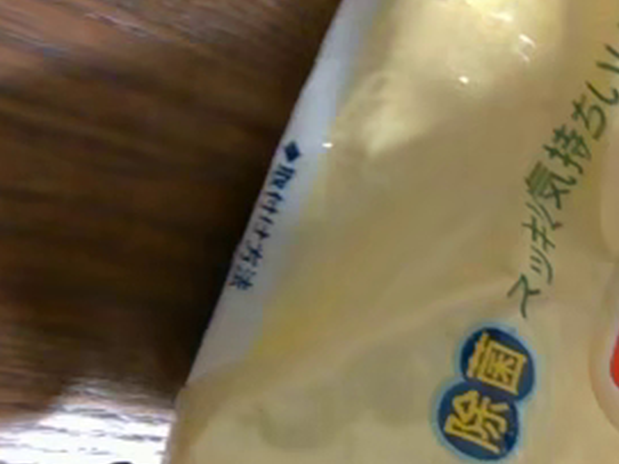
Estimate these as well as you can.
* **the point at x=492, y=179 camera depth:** 10 centimeters
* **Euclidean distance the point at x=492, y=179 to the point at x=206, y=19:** 4 centimeters
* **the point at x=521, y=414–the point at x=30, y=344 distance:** 6 centimeters
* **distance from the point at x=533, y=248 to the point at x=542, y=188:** 1 centimeter
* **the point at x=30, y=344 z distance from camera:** 10 centimeters
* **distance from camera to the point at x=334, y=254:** 9 centimeters
